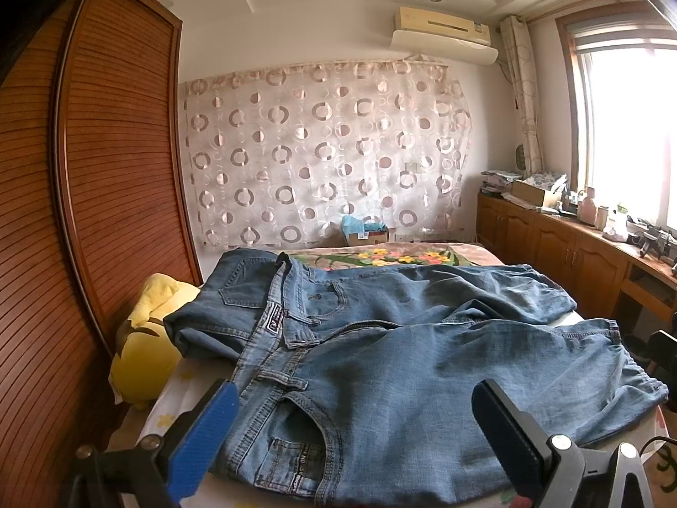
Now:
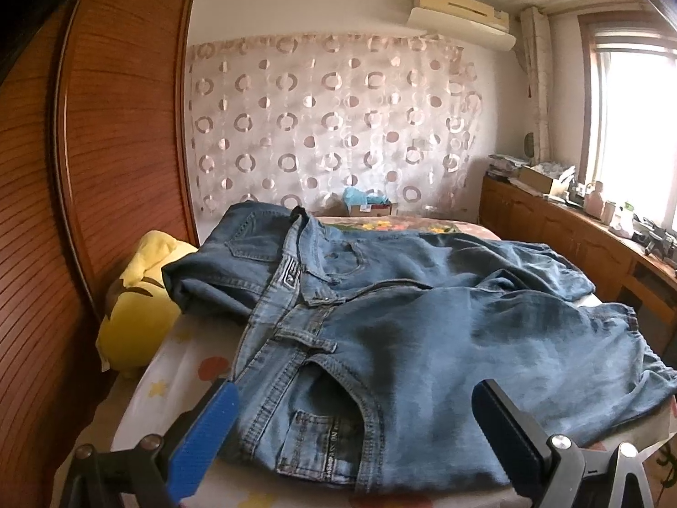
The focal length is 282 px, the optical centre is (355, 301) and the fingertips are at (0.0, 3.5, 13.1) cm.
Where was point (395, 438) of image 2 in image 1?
[352, 461]
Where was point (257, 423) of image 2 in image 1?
[241, 448]
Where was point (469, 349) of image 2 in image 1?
[430, 381]
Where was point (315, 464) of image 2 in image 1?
[285, 480]
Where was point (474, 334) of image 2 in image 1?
[438, 366]
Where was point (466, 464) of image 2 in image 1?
[410, 485]
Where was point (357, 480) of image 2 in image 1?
[315, 494]
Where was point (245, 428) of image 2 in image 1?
[231, 451]
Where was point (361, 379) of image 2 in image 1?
[327, 412]
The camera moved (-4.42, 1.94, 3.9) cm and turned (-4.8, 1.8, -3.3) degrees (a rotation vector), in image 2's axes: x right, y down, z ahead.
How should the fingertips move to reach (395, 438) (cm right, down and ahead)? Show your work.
Match in image 1: (352, 461)
Lens distortion: too large to triangulate
Depth by eye ≈ 17.7 cm
Right of the camera ≈ 2.7 cm
Down from the camera ≈ 9.5 cm
From the fingertips = (right, down, depth) - fingertips = (2.7, 9.5, 17.7) - (0.0, 3.5, 13.1) = (2.7, 6.0, 4.6) cm
Between the fingers? no
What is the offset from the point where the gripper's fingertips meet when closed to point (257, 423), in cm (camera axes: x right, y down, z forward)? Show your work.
Match in image 1: (241, 448)
Lens distortion: too large to triangulate
Depth by eye ≈ 17.3 cm
Right of the camera ≈ -6.8 cm
Down from the camera ≈ 8.5 cm
From the fingertips = (right, down, depth) - fingertips = (-6.8, 8.5, 17.3) - (0.0, 3.5, 13.1) = (-6.8, 5.0, 4.2) cm
Between the fingers? no
